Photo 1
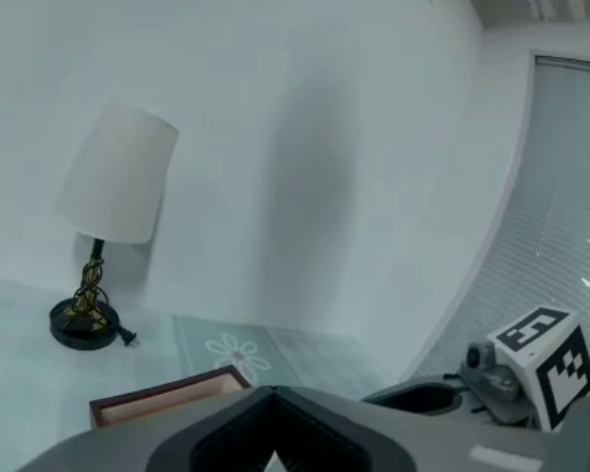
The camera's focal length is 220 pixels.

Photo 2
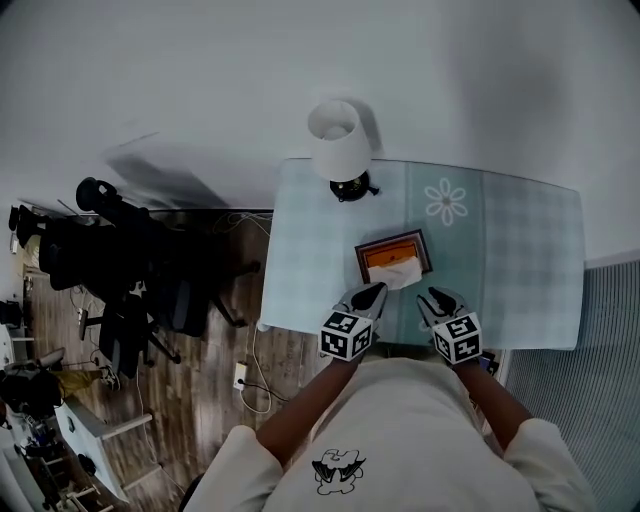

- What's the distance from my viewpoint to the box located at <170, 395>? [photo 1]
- Approximately 7.7 inches.
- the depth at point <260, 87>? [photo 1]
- Approximately 18.1 inches.
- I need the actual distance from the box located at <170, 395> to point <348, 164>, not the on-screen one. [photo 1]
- Approximately 26.2 inches.
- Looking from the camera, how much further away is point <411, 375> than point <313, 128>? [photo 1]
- Approximately 4.8 inches.
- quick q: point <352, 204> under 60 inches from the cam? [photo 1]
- Yes.
